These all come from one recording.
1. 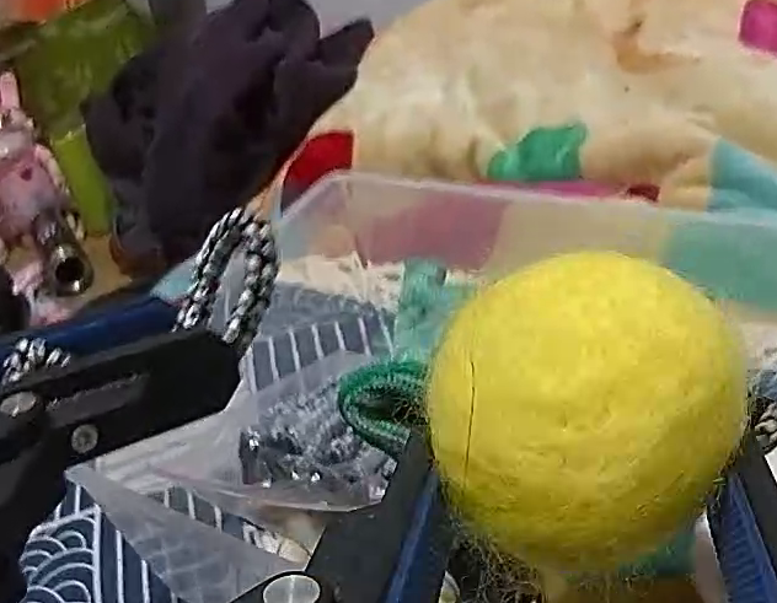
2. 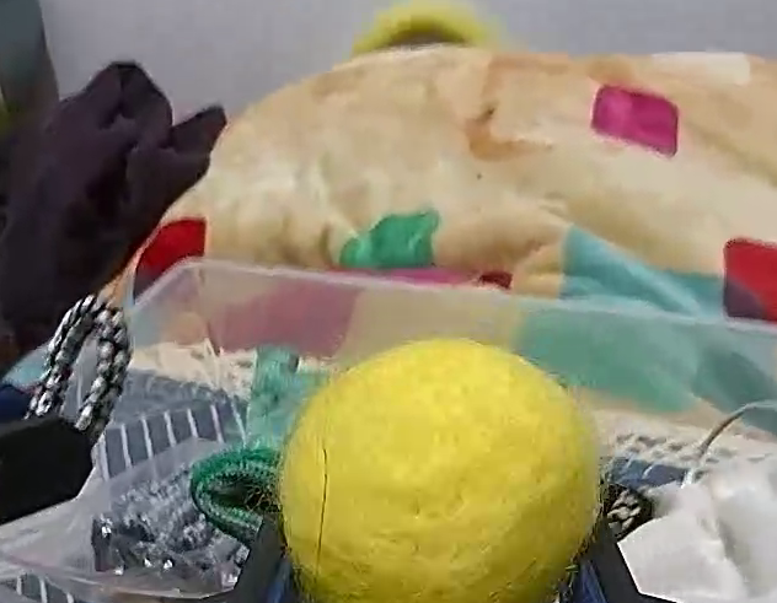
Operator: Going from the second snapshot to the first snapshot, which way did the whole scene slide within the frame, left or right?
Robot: right
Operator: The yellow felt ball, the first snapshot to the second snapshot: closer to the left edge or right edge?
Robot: left edge
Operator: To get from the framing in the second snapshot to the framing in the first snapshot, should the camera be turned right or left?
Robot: left
